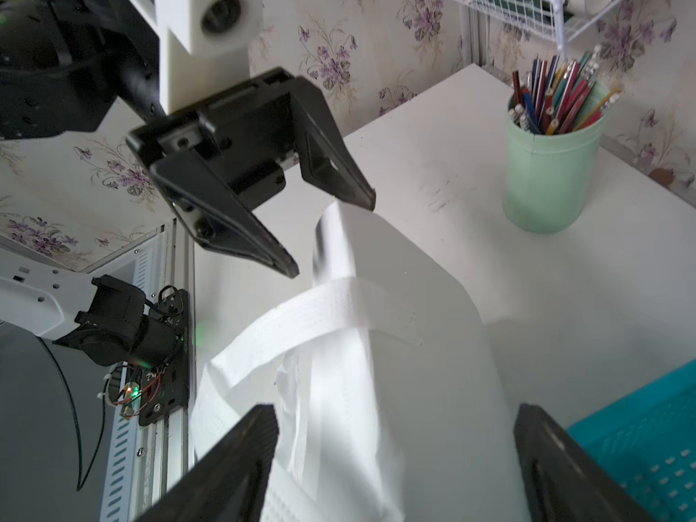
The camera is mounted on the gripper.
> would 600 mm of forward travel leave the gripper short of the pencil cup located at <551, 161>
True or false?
false
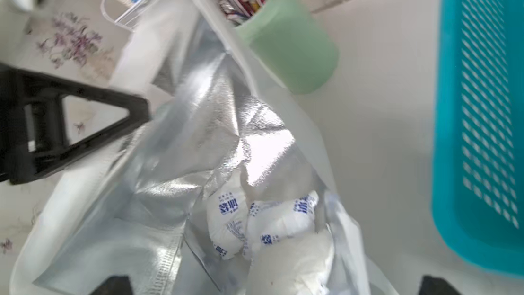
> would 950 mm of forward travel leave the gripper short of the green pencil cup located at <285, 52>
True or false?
false
